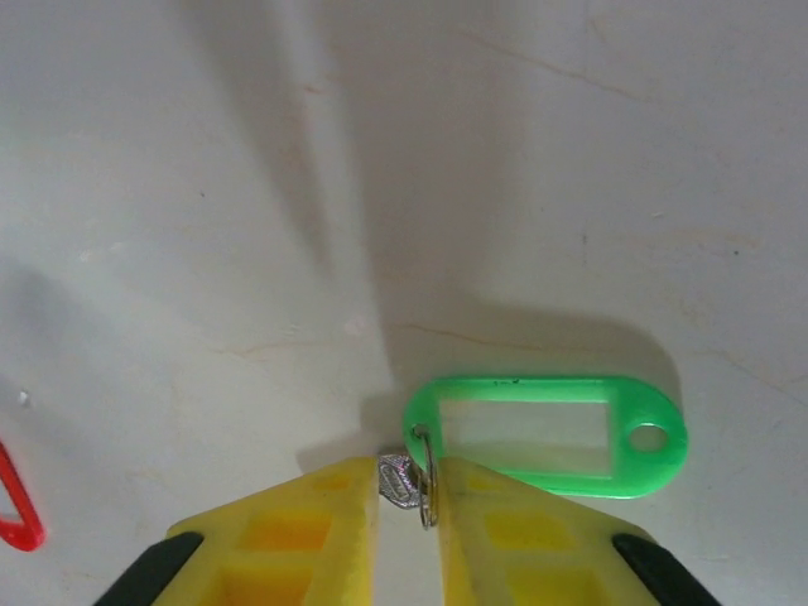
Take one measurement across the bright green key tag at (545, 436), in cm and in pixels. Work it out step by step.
True span ≈ 4.9 cm
Edges: (404, 436), (687, 436)
Apparent span = 687 - 404 = 283 px
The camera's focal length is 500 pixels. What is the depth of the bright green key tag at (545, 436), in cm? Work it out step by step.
Distance = focal length · true span / apparent span = 500 · 4.9 / 283 = 8.7 cm
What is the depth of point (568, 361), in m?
0.084
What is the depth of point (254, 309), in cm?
10.4
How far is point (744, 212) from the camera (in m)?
0.068
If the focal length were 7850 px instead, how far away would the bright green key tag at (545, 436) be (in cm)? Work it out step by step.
Distance = focal length · true span / apparent span = 7850 · 4.9 / 283 = 135.9 cm
